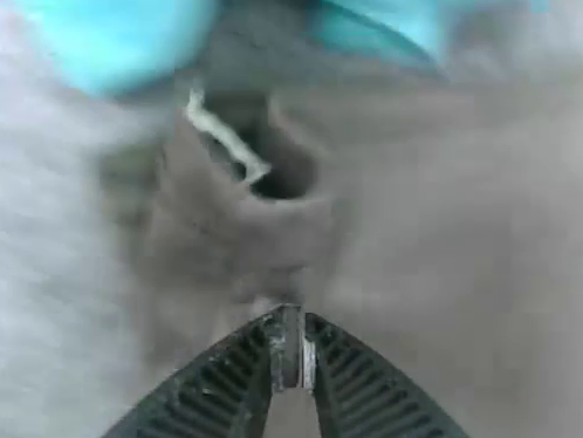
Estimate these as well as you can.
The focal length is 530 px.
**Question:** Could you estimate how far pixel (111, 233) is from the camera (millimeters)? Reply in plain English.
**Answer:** It's 154 mm away.

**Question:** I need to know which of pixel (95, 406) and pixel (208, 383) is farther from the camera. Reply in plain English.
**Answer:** Pixel (95, 406), by depth.

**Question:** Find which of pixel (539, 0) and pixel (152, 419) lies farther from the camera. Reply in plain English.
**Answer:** Looks like pixel (539, 0).

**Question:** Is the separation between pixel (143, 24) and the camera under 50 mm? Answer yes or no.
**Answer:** no

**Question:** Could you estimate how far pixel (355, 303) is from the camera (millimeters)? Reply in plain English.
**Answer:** Its depth is about 156 mm.

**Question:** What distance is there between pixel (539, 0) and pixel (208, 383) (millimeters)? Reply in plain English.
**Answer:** ~140 mm

